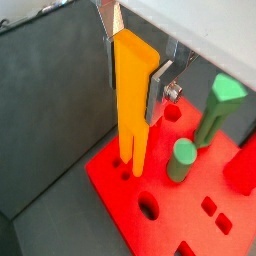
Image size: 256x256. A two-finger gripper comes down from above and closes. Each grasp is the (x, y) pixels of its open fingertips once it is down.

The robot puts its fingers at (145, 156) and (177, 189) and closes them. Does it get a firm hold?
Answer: No

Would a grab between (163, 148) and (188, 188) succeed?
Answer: Yes

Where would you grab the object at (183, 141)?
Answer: [[164, 152], [195, 176]]

